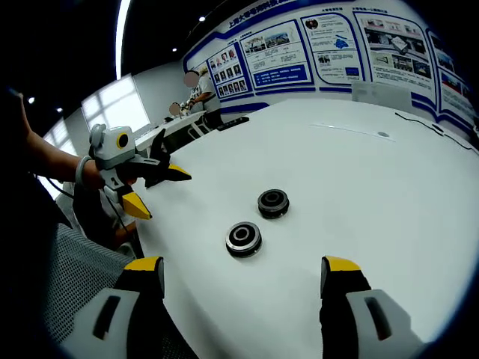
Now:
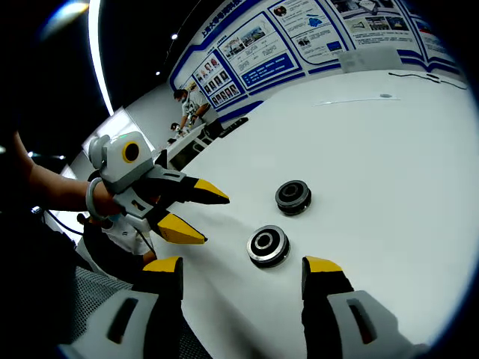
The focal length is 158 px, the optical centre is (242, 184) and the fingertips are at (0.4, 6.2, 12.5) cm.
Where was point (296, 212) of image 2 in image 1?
[272, 216]
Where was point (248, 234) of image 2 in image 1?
[228, 225]
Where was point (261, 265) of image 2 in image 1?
[235, 253]
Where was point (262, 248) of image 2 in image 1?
[238, 239]
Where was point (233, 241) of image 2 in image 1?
[213, 228]
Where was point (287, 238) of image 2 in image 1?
[261, 235]
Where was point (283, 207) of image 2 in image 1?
[262, 210]
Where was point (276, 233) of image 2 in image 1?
[253, 230]
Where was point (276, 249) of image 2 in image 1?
[250, 243]
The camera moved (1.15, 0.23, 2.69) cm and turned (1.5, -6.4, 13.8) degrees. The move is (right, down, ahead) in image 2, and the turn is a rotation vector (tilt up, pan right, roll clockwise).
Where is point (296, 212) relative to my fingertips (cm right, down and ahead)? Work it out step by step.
In image 1: (272, 216)
Lens distortion: small
Corrected for the turn = (272, 216) rotated by (-1.5, 6.4, -13.8) degrees = (298, 211)
Parallax in x = 298 − 296 = 2 px, too small to triangulate
Depth by eye ≈ 16.8 cm
Right of the camera ≈ 6.0 cm
Down from the camera ≈ 3.1 cm
Offset = (right, down, depth) − fingertips = (6.0, 3.1, 16.8) − (0.4, 6.2, 12.5) = (5.6, -3.1, 4.3) cm
Would closing now pinch that exact spot? no
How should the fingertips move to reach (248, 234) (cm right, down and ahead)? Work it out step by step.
In image 1: (228, 225)
Lens distortion: small
Corrected for the turn = (228, 225) rotated by (-1.5, 6.4, -13.8) degrees = (256, 229)
Parallax in x = 256 − 248 = 8 px, too small to triangulate
Depth by eye ≈ 19.0 cm
Right of the camera ≈ 0.7 cm
Down from the camera ≈ 6.2 cm
Offset = (right, down, depth) − fingertips = (0.7, 6.2, 19.0) − (0.4, 6.2, 12.5) = (0.3, 0.0, 6.5) cm
Would closing now pinch that exact spot? no
